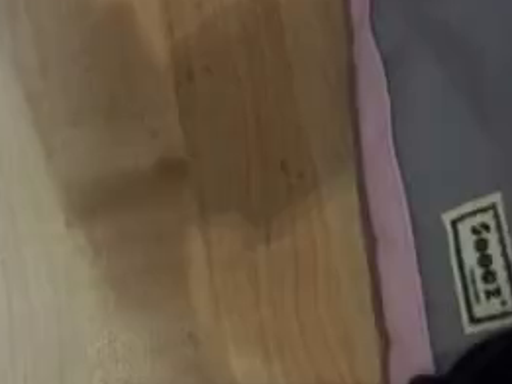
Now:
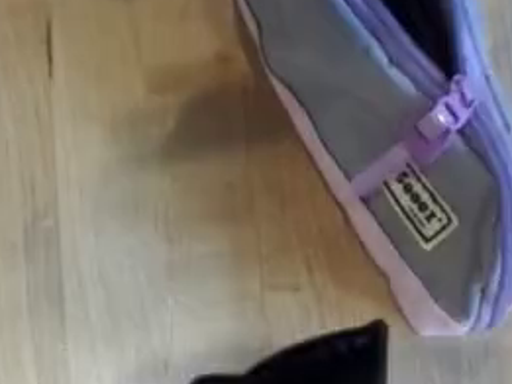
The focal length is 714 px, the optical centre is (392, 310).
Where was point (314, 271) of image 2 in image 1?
out of view
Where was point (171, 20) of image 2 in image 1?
[95, 121]
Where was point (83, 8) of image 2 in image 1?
out of view
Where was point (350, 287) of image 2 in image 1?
out of view
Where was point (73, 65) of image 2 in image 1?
out of view
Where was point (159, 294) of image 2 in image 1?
out of view
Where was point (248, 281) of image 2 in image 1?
out of view
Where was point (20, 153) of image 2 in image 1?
out of view
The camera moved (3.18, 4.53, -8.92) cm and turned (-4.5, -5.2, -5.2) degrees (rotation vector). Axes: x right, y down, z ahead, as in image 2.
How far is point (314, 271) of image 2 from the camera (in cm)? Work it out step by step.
Same point in image 1: out of view, so can't triangulate
Depth ≈ 34.8 cm
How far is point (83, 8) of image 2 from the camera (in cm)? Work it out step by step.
Same point in image 1: out of view, so can't triangulate
Depth ≈ 35.7 cm
